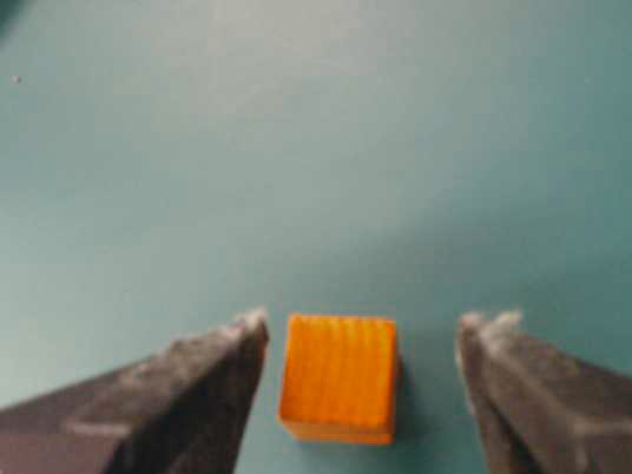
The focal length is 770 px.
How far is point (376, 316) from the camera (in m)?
0.176
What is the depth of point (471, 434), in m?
0.167
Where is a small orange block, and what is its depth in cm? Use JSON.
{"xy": [342, 359], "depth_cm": 14.1}
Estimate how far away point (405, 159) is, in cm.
19.0
